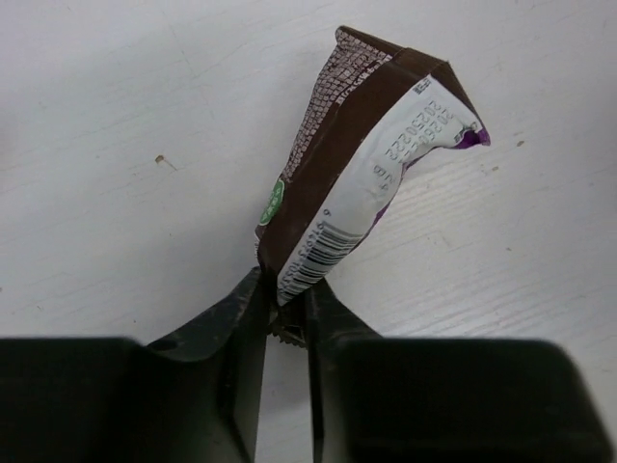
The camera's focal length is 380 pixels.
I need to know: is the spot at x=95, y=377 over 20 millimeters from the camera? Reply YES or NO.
YES

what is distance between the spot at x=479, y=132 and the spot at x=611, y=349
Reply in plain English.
Close to 121 millimeters.

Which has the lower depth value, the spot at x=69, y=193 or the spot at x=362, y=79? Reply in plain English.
Pretty sure it's the spot at x=362, y=79.

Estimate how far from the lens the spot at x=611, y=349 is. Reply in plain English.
Estimated at 155 millimeters.

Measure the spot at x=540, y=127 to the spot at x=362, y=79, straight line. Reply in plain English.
About 95 millimeters, straight-line.

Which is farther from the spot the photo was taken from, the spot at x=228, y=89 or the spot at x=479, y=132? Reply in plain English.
The spot at x=228, y=89 lies farther out.

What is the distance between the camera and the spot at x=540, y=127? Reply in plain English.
Depth: 156 millimeters.

